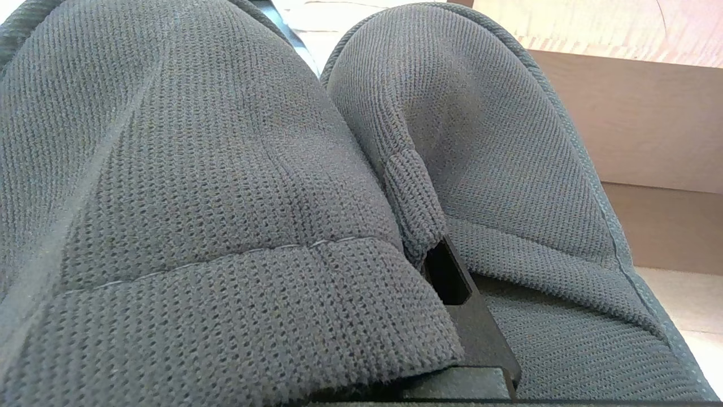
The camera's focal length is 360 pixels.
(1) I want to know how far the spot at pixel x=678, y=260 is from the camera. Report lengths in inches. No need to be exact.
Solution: 40 in
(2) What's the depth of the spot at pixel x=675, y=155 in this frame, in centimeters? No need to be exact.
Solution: 115 cm
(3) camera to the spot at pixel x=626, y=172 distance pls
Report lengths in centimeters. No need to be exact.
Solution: 121 cm
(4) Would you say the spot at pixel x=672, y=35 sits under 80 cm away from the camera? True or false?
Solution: true
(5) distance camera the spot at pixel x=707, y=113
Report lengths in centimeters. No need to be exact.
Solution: 107 cm
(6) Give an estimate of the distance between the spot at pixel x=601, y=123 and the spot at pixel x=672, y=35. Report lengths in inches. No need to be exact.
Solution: 26 in
